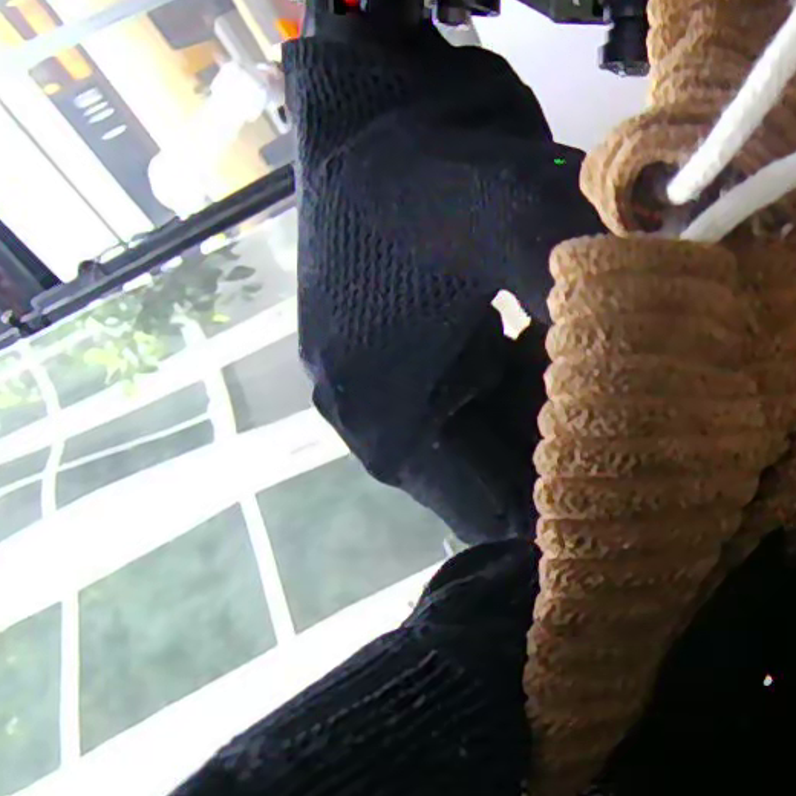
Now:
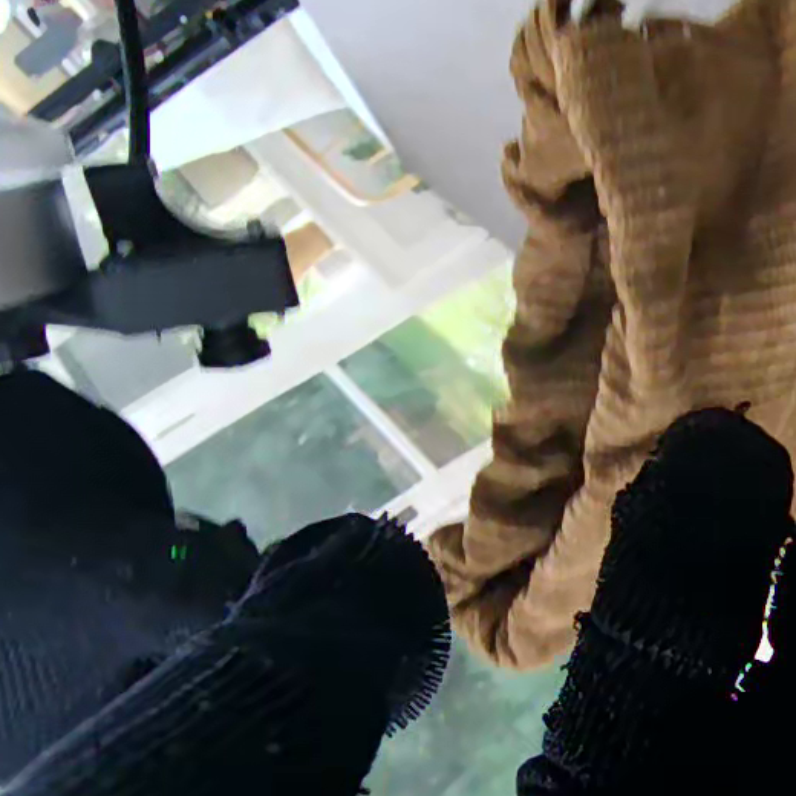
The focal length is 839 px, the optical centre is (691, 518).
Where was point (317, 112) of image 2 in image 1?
hidden
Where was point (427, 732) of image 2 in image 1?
hidden
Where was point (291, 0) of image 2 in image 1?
hidden
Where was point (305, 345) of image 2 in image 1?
hidden
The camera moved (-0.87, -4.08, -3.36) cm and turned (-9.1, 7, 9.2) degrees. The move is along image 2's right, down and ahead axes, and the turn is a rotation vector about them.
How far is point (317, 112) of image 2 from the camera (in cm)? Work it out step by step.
Same point in image 1: hidden, so can't triangulate
Estimated depth ≈ 98.4 cm
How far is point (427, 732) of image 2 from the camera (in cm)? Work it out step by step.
Same point in image 1: hidden, so can't triangulate
Estimated depth ≈ 57.6 cm
